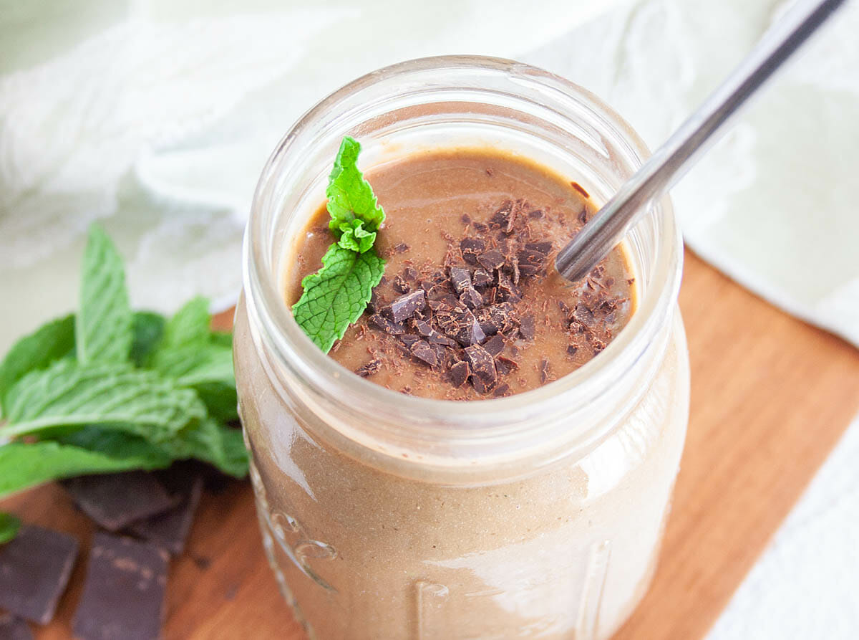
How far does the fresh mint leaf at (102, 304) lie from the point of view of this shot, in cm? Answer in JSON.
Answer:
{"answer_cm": 37.9}
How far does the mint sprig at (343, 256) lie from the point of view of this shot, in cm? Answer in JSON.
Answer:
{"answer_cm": 29.8}
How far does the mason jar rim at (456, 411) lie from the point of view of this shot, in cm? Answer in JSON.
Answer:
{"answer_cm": 25.9}
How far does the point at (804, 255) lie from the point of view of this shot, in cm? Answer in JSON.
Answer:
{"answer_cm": 41.3}
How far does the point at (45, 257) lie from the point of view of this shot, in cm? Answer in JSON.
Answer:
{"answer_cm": 46.3}
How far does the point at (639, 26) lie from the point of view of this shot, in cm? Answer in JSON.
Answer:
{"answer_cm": 47.6}
